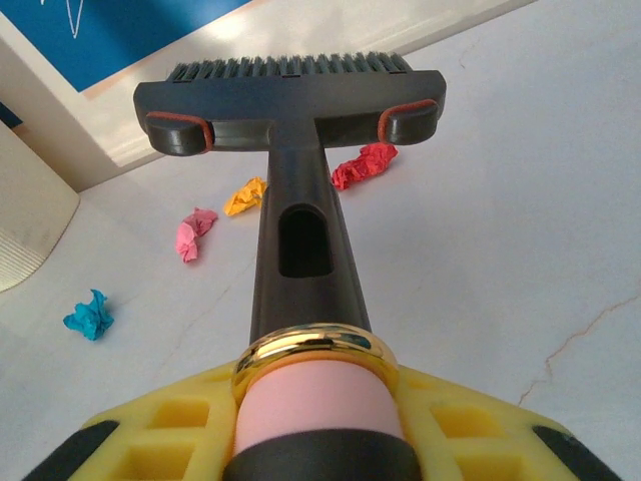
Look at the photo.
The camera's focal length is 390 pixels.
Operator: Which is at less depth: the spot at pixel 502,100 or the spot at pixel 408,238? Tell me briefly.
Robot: The spot at pixel 408,238 is closer to the camera.
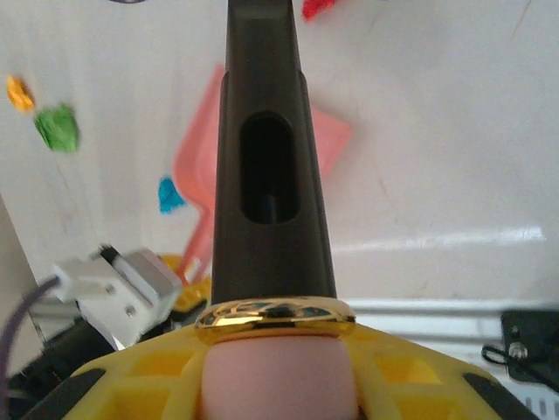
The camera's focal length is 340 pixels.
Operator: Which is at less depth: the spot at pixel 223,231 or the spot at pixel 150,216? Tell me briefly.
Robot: The spot at pixel 223,231 is closer to the camera.
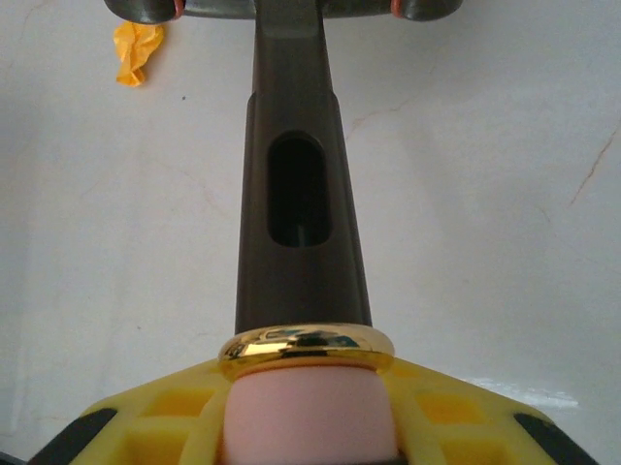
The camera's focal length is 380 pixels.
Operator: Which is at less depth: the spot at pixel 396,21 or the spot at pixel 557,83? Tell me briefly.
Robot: The spot at pixel 557,83 is closer to the camera.
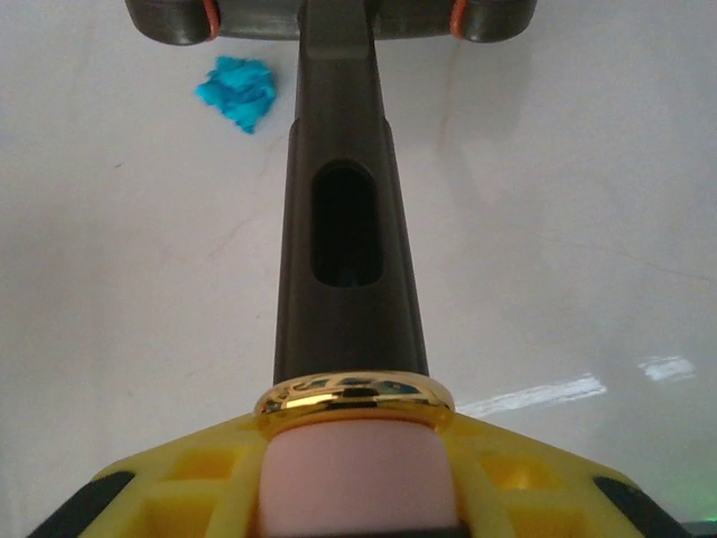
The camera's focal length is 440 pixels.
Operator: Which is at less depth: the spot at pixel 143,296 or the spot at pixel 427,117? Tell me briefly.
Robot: The spot at pixel 427,117 is closer to the camera.
